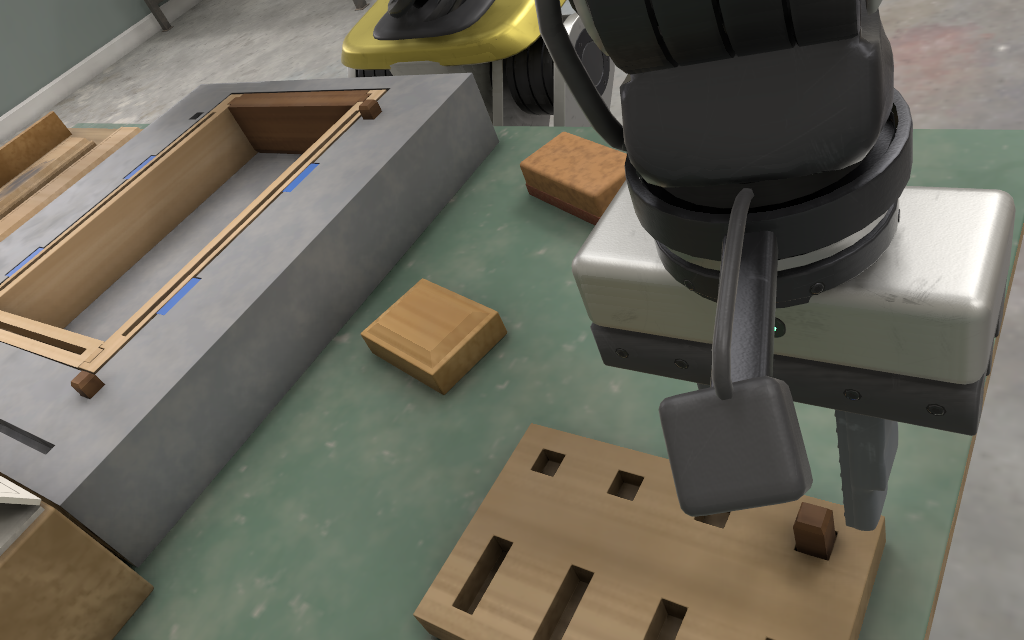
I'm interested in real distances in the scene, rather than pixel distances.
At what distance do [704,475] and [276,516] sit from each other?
0.368m

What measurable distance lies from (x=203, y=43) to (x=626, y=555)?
4477 mm

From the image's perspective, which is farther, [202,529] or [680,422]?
[202,529]

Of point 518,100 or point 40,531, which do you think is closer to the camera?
point 40,531

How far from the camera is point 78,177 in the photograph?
914 millimetres

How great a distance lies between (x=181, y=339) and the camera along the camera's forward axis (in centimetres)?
50.7

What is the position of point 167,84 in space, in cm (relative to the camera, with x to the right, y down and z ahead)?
(-168.8, -115.4, 388.3)

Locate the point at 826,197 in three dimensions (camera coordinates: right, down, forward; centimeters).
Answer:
(7.0, -2.7, 17.6)

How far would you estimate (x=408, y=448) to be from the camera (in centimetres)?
46.8

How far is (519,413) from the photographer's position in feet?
1.506

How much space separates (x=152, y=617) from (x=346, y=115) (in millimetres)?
418

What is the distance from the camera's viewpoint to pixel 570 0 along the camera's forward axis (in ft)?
0.568

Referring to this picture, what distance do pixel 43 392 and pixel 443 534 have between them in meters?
0.295

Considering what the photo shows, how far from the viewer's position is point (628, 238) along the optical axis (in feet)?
0.780

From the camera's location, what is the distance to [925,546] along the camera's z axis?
330 mm

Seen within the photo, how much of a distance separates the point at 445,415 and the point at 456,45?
1.698ft

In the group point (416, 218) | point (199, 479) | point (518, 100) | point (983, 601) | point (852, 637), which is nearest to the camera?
point (852, 637)

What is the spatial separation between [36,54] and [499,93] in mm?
4278

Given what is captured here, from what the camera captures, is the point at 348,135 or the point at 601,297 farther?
the point at 348,135

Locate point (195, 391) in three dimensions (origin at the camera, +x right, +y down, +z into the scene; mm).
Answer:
(-194, 44, 486)

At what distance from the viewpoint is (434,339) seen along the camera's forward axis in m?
0.492

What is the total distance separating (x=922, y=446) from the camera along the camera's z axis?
0.363m

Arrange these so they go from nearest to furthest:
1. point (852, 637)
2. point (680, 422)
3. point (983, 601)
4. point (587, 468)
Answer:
point (680, 422) < point (852, 637) < point (587, 468) < point (983, 601)
